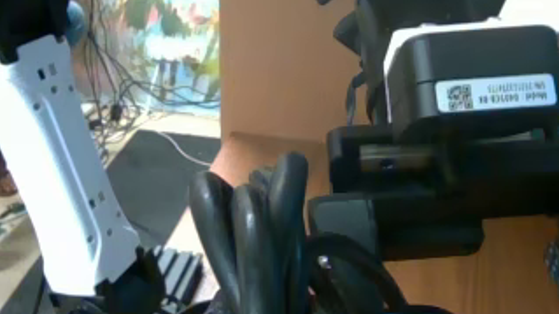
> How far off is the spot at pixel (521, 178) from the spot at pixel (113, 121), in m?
The Euclidean distance from the spot at pixel (113, 121) to the spot at pixel (521, 178) measures 2.713 m.
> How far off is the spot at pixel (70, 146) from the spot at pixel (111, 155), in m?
The Euclidean distance from the spot at pixel (111, 155) to the spot at pixel (70, 146) measures 2.132 m.
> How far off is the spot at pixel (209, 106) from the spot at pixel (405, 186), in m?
The Euclidean distance from the spot at pixel (405, 186) to the spot at pixel (209, 106) measures 2.719 m.
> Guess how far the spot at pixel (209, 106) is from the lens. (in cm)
The estimated depth of the spot at pixel (209, 106) from the camera is 289.5 cm.
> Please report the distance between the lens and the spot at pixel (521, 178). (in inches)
The spot at pixel (521, 178) sits 7.8 in from the camera.
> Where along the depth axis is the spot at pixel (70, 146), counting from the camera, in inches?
From the lens, the spot at pixel (70, 146) is about 16.7 in away.
